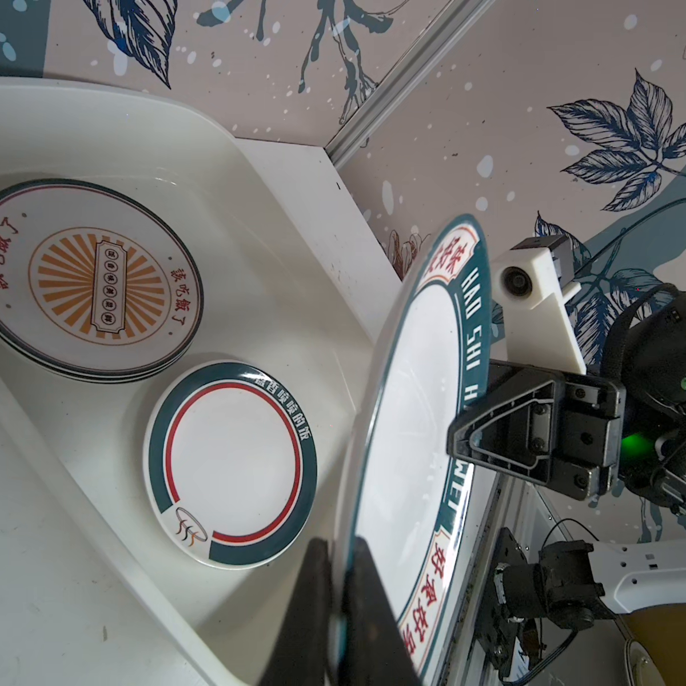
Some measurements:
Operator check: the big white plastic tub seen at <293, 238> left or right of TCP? left
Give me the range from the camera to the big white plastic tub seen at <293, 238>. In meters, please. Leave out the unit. 0.465
